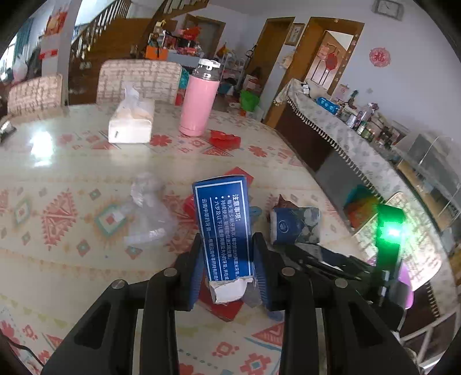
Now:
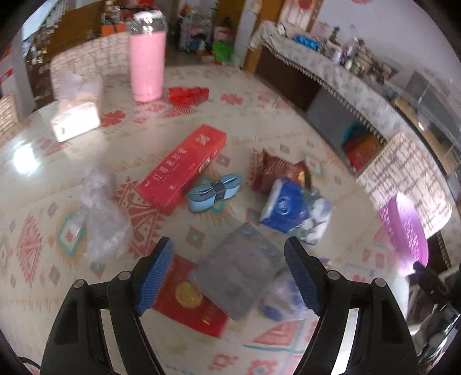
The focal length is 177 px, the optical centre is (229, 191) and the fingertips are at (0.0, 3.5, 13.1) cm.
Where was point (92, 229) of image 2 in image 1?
[140, 220]
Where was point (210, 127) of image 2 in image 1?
[242, 170]
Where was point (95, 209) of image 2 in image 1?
[146, 206]
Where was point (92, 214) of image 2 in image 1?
[142, 209]
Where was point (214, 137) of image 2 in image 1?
[245, 178]
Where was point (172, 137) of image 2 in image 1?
[210, 171]
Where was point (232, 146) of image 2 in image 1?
[254, 188]
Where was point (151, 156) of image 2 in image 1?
[192, 181]
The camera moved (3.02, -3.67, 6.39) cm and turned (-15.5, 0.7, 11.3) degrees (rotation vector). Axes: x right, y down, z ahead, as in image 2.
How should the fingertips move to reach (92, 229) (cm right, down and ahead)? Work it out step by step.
Match in image 1: (140, 220)
Lens distortion: too large to triangulate
Depth by eye ≈ 13.9 cm
Right of the camera ≈ -14.0 cm
Down from the camera ≈ 3.8 cm
From the fingertips = (right, down, depth) - fingertips = (-14.0, 3.8, 13.9) - (0.0, 3.5, 13.1) = (-14.0, 0.3, 0.8) cm
Between the fingers? no
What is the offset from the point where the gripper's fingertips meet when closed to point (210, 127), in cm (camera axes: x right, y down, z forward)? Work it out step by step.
Match in image 1: (242, 170)
Lens distortion: small
Corrected for the turn = (242, 170) rotated by (15.5, -0.7, -11.3) degrees = (231, 117)
Parallax in x = 231 - 210 = 21 px
Pixels from centre = 231 - 229 = 2 px
Depth = (focal length * move right - pixels from centre * move ahead) / parallax = (177 * 3.02 - 2 * 6.39) / 21 = (534.54 - 12.78) / 21 = 521.76 / 21 = 24.8 cm
Right of the camera ≈ -2.8 cm
Down from the camera ≈ -9.5 cm
From the fingertips = (right, down, depth) - fingertips = (-2.8, -9.5, 24.8) - (0.0, 3.5, 13.1) = (-2.8, -13.0, 11.7) cm
Between the fingers? no
